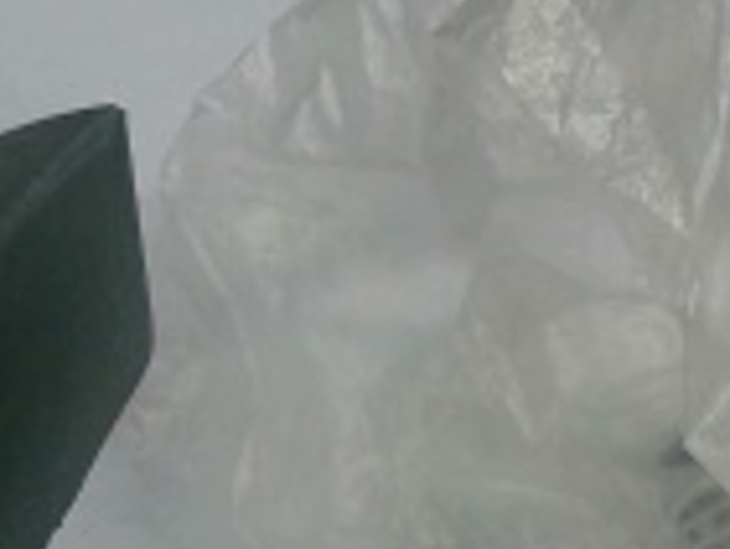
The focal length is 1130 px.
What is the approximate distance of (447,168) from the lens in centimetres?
18.1

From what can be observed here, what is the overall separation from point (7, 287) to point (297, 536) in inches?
5.15

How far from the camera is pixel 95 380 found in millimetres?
97

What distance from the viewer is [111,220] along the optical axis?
0.324 ft

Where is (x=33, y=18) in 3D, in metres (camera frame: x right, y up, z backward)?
(-0.097, 0.076, -0.342)

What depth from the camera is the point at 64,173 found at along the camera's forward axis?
0.090 metres

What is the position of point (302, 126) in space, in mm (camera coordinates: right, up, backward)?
(-11, 29, -219)

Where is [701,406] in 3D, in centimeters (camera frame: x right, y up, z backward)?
(4.4, -1.7, -14.2)

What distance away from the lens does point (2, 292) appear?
0.081m

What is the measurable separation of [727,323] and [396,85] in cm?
8.9

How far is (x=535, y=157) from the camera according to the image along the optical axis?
16.6 cm

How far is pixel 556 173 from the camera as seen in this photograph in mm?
164

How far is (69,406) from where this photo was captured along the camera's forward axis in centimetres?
9.2

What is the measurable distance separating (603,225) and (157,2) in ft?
0.759

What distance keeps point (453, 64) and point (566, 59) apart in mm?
20

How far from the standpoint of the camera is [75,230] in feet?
0.303

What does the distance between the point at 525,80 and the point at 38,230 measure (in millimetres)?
97
